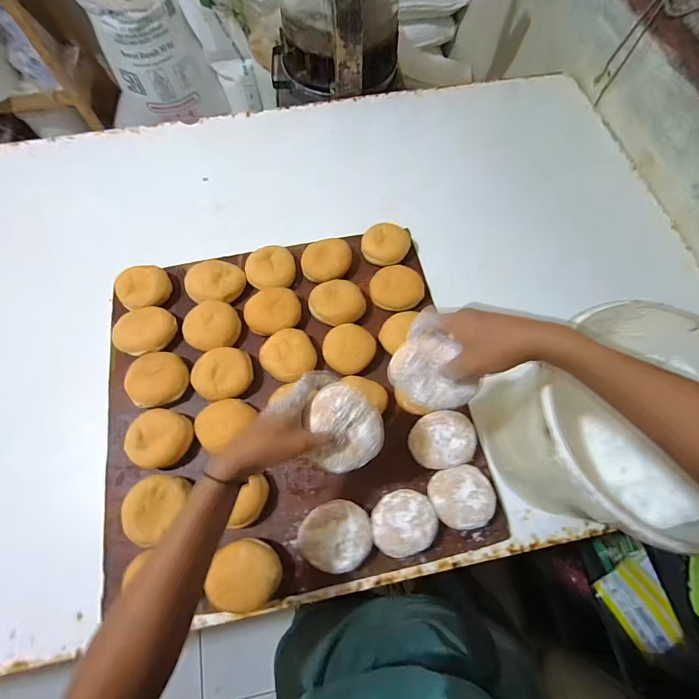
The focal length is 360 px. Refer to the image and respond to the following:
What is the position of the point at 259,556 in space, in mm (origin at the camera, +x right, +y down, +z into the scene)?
(-116, 269, 470)

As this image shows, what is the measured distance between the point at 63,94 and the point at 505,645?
2.324 meters

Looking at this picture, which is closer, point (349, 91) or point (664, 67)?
point (664, 67)

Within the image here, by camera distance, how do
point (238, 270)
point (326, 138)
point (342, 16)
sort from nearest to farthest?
1. point (238, 270)
2. point (342, 16)
3. point (326, 138)

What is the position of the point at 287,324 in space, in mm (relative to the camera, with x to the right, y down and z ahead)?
(-108, -43, 623)

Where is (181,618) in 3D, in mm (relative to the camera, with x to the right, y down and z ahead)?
(-142, 227, 305)

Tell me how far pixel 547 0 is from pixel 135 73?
1.503m

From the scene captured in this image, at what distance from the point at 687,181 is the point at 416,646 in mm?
897

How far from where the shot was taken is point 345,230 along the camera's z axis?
44.97 inches

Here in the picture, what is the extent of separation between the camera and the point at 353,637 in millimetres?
431

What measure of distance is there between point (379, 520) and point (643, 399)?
0.356 m

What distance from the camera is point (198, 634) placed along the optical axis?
1.094 meters

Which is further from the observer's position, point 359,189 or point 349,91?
point 359,189

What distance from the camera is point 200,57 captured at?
1582 millimetres

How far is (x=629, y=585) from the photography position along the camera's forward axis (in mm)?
713

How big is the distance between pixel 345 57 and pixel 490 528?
971mm

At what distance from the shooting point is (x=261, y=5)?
145.1 cm

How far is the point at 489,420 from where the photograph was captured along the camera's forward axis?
57.6 centimetres

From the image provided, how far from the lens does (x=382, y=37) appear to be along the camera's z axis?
0.887 meters

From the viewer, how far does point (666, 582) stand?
1.873 ft

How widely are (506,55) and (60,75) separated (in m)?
1.758

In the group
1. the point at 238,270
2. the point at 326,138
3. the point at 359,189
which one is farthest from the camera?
the point at 359,189

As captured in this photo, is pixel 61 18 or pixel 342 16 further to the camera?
pixel 61 18
